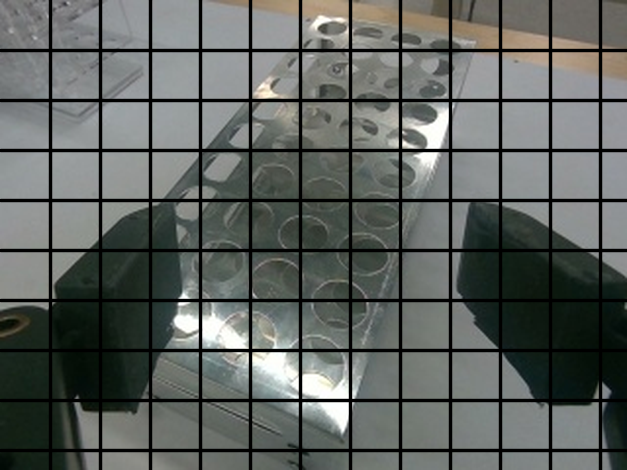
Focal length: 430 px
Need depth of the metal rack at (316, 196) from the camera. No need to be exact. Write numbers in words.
eighteen centimetres
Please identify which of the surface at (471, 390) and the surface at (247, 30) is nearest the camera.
the surface at (471, 390)
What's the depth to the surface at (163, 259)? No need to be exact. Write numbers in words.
nine centimetres
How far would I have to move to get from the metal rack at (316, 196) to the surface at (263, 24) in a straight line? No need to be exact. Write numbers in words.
thirty-two centimetres
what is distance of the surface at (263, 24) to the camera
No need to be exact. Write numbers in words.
forty-three centimetres
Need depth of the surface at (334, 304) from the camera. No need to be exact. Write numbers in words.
fifteen centimetres
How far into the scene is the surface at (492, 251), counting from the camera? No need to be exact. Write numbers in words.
nine centimetres
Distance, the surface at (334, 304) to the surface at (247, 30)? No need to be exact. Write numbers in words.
thirty-six centimetres
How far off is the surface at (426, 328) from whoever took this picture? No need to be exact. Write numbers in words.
twenty-two centimetres
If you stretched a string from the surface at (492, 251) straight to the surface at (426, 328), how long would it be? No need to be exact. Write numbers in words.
fourteen centimetres
